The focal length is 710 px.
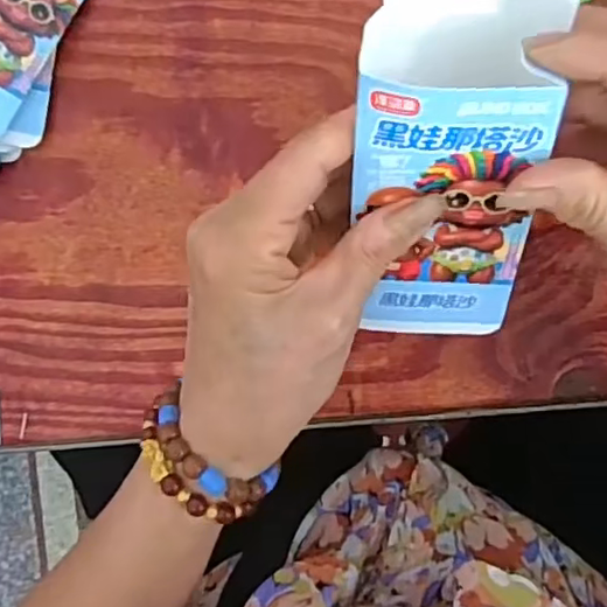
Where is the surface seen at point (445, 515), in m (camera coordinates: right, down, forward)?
(0.079, 0.118, 0.395)

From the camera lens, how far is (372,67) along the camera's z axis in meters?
0.215

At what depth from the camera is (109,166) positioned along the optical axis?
0.374m

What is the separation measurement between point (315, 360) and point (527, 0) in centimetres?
13.3

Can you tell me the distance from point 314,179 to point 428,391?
17.5cm

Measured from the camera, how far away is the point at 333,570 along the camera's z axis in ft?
1.040

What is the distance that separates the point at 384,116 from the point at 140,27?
195 mm

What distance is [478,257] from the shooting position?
0.878 ft

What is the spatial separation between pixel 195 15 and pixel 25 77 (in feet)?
0.295

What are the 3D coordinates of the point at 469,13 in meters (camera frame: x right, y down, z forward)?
(0.051, -0.089, 0.212)

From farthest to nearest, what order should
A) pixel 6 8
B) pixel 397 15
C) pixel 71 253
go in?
pixel 71 253
pixel 6 8
pixel 397 15

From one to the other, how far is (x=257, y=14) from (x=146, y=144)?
8.7 centimetres

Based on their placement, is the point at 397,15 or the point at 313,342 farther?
the point at 313,342

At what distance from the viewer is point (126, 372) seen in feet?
1.268

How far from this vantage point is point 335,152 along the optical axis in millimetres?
236

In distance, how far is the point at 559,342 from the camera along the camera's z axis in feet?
1.194

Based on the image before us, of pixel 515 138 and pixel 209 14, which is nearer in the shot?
pixel 515 138

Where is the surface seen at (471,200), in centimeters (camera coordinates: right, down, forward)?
(5.9, -3.7, 24.7)

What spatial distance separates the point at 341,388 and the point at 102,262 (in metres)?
0.144

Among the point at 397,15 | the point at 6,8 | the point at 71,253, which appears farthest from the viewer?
the point at 71,253

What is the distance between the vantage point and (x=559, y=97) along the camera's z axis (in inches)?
8.34

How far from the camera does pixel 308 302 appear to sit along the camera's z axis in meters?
0.242

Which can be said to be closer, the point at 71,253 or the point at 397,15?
the point at 397,15
